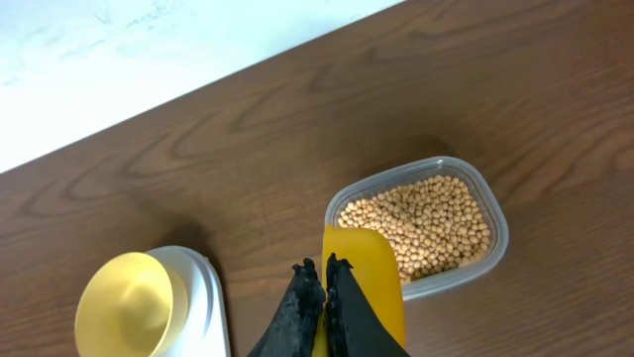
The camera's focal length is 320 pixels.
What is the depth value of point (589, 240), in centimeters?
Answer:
approx. 32.3 cm
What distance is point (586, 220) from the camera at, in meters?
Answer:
approx. 0.330 m
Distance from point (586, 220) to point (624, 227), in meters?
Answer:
approx. 0.031 m
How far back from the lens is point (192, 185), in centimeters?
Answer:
approx. 47.1 cm
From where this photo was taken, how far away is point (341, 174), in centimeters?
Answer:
approx. 42.0 cm
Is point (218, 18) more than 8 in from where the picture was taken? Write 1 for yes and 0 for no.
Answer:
1
